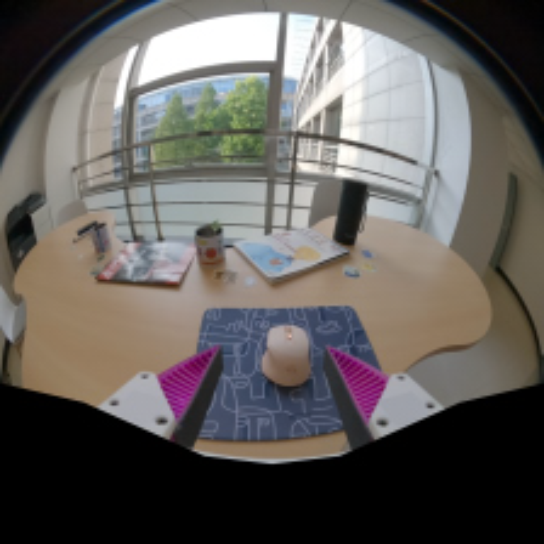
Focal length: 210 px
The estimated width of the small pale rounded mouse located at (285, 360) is 6.2 centimetres.
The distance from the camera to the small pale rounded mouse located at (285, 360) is 27.3 centimetres.
